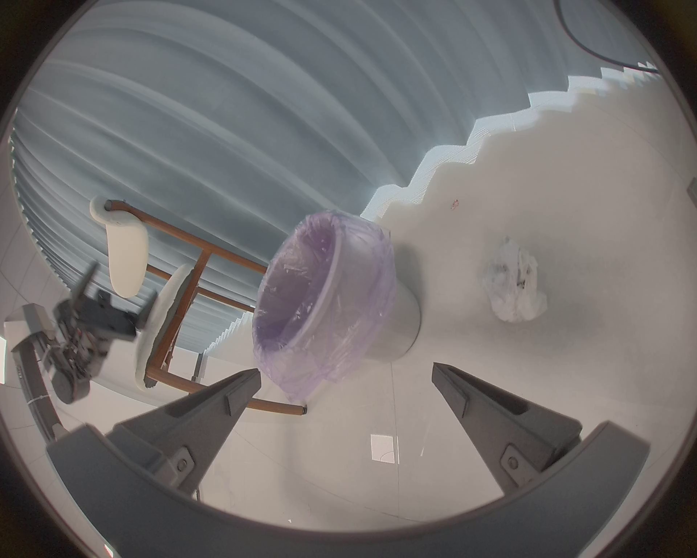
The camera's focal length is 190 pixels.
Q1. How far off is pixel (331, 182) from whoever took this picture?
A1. 0.524 meters

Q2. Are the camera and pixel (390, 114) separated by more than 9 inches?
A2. Yep

